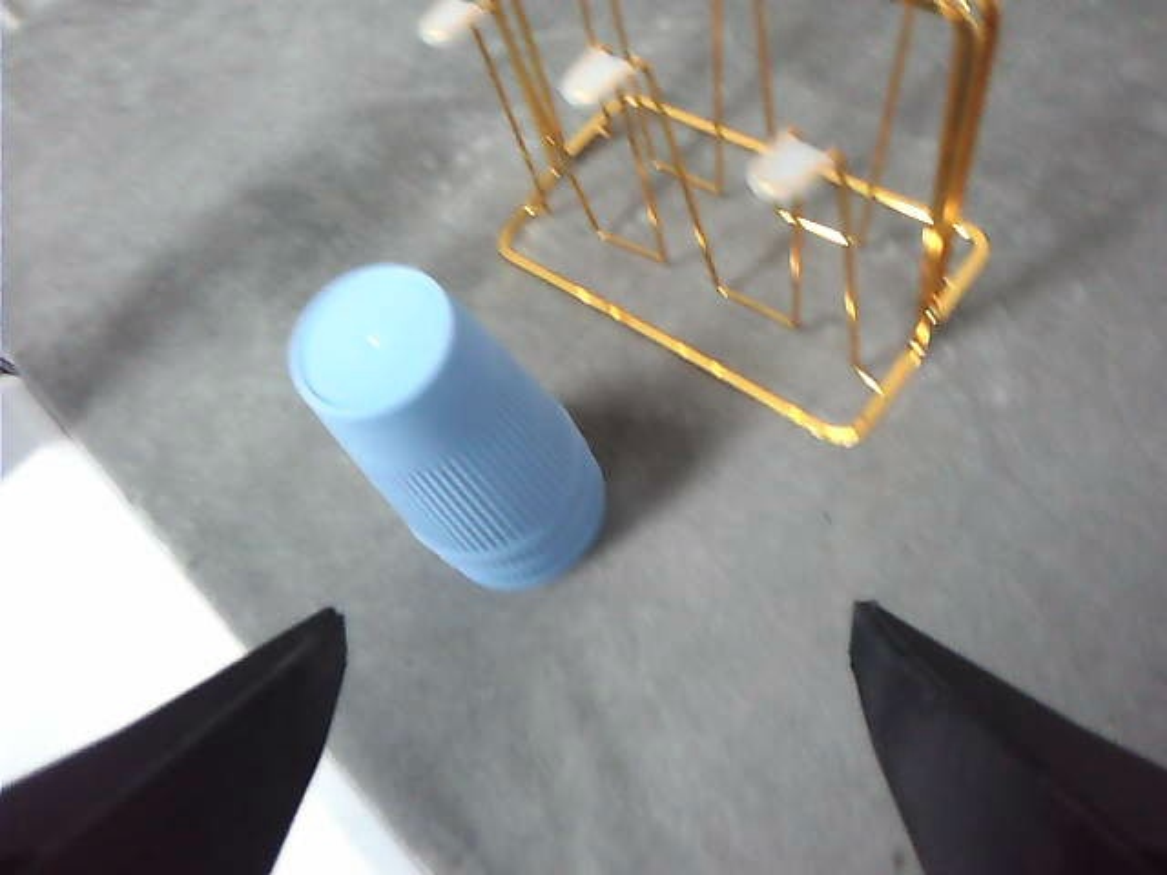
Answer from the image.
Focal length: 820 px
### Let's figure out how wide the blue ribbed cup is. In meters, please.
About 0.07m.

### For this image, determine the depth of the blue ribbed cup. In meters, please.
About 0.29m.

